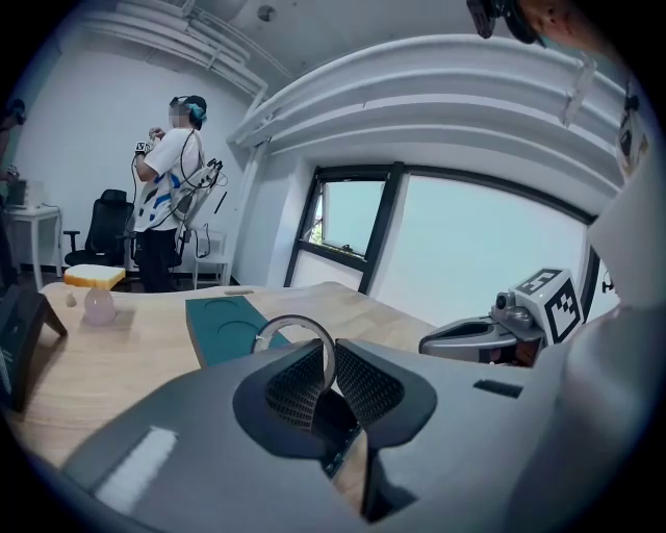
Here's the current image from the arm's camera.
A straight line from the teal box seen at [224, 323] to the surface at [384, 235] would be 3.8 ft long.
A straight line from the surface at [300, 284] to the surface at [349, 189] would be 3.9 ft long.
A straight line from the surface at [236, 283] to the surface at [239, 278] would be 0.4 ft long.
